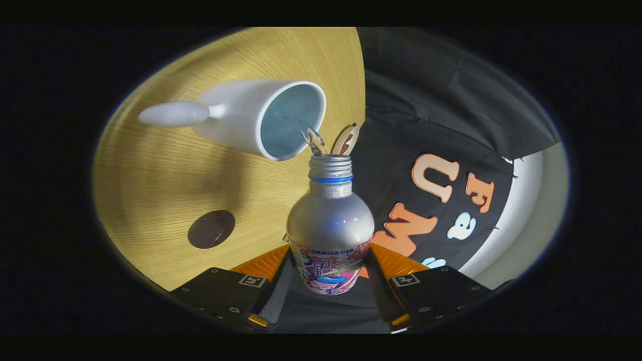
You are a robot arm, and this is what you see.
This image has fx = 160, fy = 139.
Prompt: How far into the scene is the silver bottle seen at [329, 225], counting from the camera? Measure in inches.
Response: About 3.9 in.

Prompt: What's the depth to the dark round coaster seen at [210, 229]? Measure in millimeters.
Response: I'd estimate 205 mm.

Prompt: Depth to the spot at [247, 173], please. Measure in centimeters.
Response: 24.4 cm.

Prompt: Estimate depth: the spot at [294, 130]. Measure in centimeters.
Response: Around 14.8 cm.

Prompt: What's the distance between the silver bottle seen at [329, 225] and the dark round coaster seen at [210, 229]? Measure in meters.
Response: 0.226 m or so.

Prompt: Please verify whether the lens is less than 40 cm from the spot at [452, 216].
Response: nope

